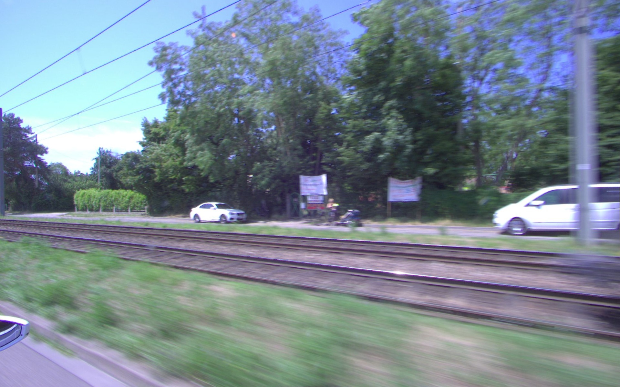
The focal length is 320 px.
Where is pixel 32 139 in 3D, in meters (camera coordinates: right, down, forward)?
(-43.15, -9.00, 49.15)

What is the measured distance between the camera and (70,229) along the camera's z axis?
17139 millimetres

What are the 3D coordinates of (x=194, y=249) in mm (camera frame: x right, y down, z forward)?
(-3606, 1487, 9837)

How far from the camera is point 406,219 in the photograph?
18.2 metres

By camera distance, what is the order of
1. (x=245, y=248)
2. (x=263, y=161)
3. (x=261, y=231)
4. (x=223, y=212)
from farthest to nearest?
(x=263, y=161) > (x=223, y=212) > (x=261, y=231) > (x=245, y=248)

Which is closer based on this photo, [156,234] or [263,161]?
[156,234]

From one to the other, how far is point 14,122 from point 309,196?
49.5 m

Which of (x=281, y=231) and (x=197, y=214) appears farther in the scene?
(x=197, y=214)

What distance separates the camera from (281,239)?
11.6 metres

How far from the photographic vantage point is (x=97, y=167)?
2296 inches

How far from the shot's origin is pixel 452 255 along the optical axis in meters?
8.34

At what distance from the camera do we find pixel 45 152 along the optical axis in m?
47.4

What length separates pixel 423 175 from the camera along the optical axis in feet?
58.5

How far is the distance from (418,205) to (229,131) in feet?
45.2

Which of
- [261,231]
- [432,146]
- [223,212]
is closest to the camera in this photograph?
[261,231]

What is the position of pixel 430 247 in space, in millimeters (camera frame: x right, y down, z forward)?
(3373, 1307, 8928)

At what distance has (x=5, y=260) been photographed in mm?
6075

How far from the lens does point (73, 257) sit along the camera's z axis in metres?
6.49

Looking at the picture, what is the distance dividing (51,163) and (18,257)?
2298 inches

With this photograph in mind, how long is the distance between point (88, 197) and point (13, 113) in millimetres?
19744

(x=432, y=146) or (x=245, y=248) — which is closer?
(x=245, y=248)

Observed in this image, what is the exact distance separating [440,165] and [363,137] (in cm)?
442

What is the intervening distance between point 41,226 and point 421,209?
22.9m
